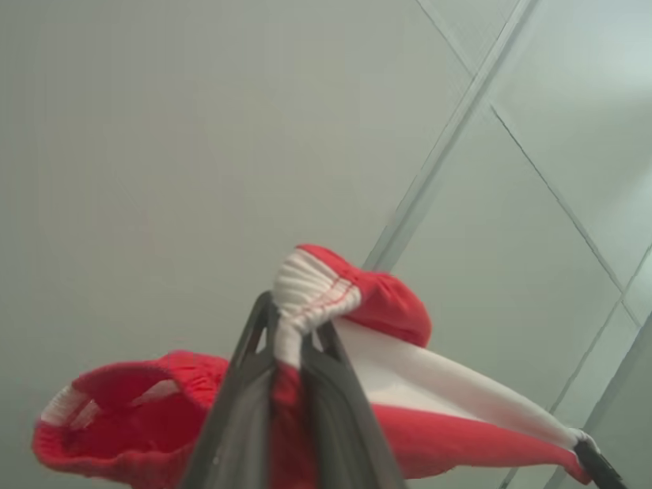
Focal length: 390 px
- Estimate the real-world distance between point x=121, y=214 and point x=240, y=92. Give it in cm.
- 22.7 cm
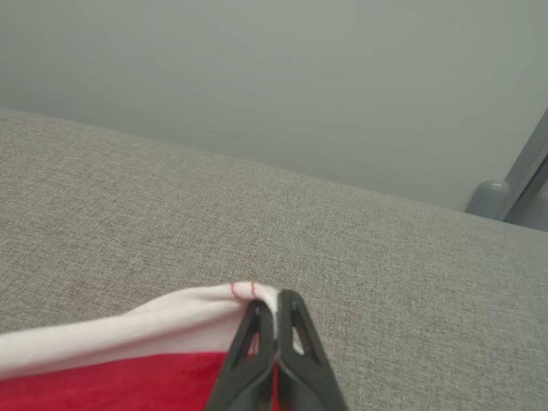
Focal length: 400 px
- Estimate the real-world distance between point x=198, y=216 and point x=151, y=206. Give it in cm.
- 2.5 cm
